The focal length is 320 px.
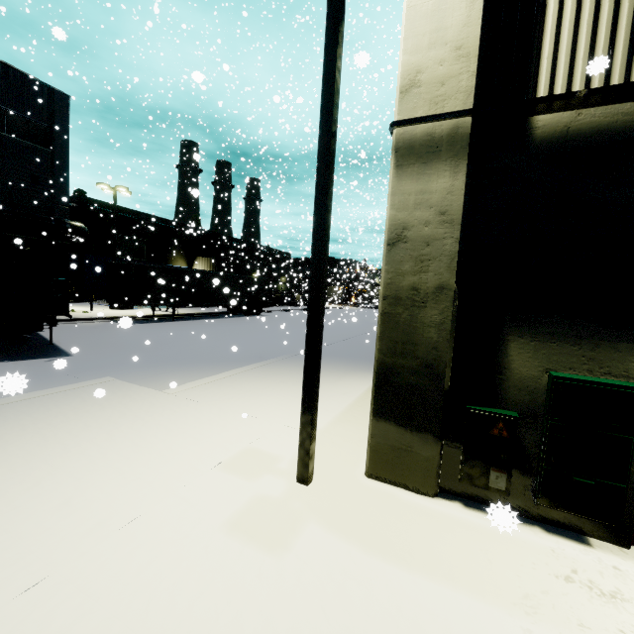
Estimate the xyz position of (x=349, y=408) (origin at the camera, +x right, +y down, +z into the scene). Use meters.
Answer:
(0.74, 2.11, 7.32)

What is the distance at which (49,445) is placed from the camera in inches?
192

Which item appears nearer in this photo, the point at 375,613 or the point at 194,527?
the point at 375,613

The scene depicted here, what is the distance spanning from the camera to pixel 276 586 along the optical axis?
2803 mm

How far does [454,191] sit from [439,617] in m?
4.30

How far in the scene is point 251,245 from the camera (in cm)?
5650

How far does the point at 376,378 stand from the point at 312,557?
2182 mm

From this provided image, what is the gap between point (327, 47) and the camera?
3881 mm

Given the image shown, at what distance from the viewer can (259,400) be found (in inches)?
292

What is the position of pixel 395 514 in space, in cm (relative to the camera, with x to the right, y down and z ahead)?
(96, 240, 385)

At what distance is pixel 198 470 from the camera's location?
4.51m

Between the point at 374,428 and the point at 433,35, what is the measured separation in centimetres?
515

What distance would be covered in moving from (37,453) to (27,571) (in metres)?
2.42

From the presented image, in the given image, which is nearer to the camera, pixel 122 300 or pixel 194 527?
pixel 194 527

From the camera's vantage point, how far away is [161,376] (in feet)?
31.8

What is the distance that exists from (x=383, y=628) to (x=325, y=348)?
12.6 meters

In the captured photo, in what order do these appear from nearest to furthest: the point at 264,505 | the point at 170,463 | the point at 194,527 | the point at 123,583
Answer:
the point at 123,583, the point at 194,527, the point at 264,505, the point at 170,463

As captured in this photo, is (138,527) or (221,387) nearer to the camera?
(138,527)

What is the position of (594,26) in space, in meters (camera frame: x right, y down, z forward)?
(3.03, -3.17, 3.45)

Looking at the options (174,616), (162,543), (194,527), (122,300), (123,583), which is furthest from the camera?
(122,300)

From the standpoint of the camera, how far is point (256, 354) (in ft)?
45.6

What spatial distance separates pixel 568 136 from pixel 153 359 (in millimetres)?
12674

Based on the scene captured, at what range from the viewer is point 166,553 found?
3068 millimetres
